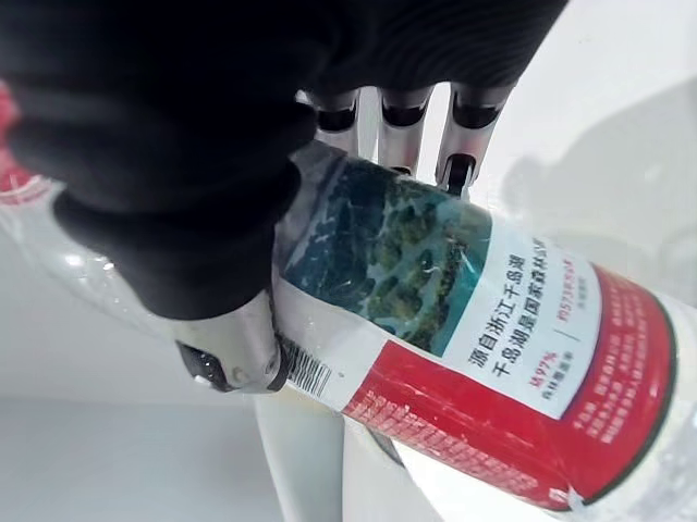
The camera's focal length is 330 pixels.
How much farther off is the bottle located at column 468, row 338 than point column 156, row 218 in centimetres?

2.6 cm.

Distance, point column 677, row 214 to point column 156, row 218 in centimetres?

17.7 cm.

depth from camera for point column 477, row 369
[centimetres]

7.2 cm.

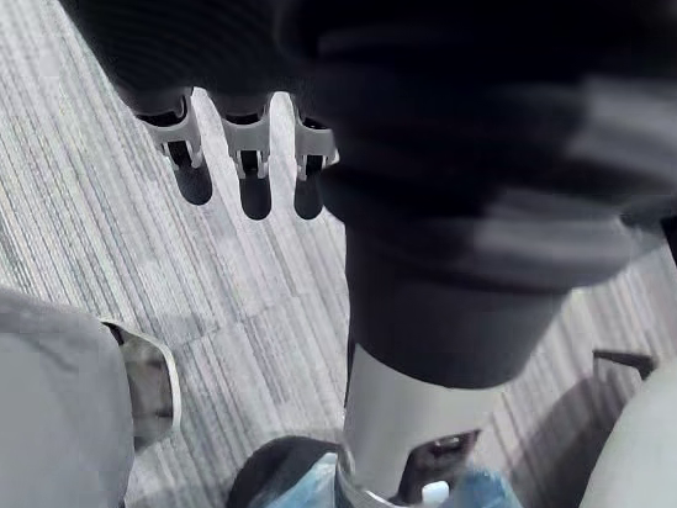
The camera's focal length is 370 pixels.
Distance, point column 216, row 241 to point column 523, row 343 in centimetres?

44.4 cm.

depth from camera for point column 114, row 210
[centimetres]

41.0 cm.

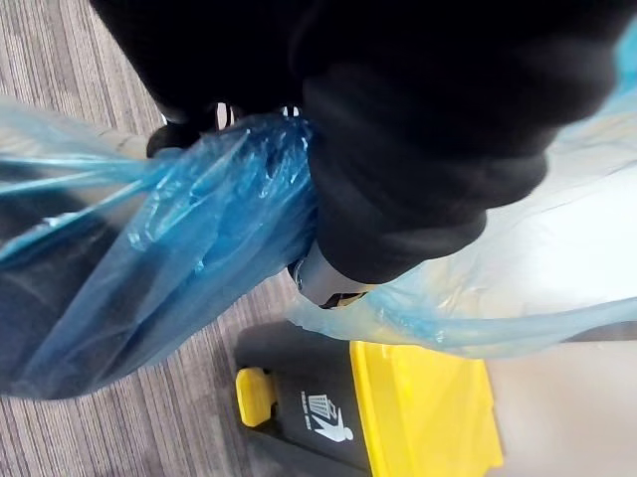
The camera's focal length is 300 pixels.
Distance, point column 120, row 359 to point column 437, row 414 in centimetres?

44.4 cm.

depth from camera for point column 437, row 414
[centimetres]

42.3 cm.

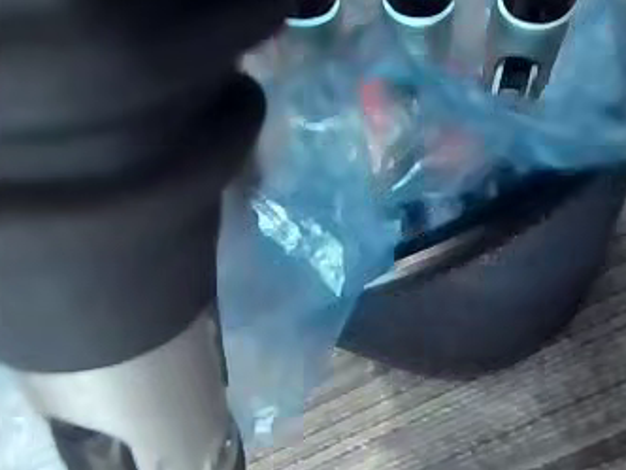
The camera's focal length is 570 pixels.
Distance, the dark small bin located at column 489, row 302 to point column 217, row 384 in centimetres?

14.9 cm.

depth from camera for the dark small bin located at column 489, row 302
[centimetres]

22.8 cm.

